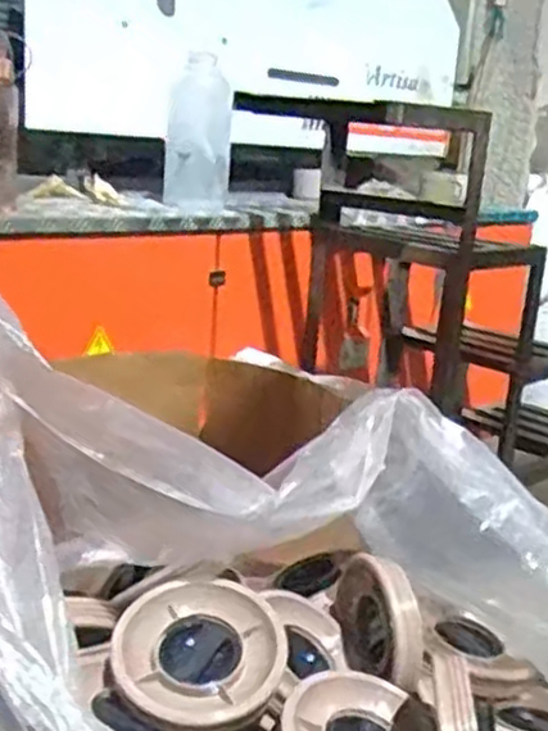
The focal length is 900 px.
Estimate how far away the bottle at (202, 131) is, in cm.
181.1
